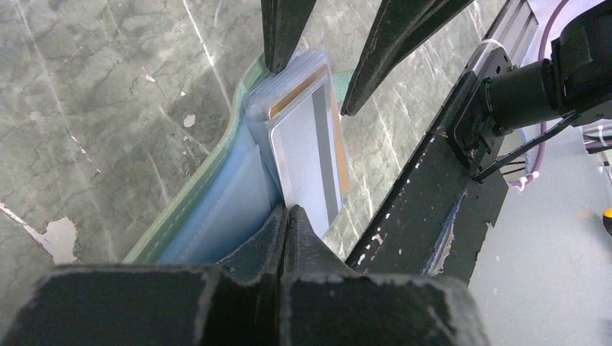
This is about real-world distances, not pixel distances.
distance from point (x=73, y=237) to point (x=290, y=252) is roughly 4 inches
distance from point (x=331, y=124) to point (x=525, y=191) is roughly 13 inches
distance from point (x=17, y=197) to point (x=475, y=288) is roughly 13 inches
